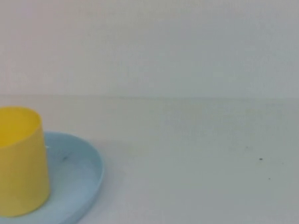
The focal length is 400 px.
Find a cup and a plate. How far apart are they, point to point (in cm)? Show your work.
Cup: at (22, 160), depth ~ 35.3 cm
Plate: at (74, 185), depth ~ 42.3 cm
Gap in the image plane ~ 3.6 cm
Depth gap = 42.3 - 35.3 = 7.0 cm
Distance = sqrt(gap in the image plane**2 + depth gap**2) = sqrt(3.6**2 + 7.0**2) = 7.9 cm
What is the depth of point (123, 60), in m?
0.568
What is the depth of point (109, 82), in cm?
58.8
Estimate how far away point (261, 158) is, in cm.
45.8
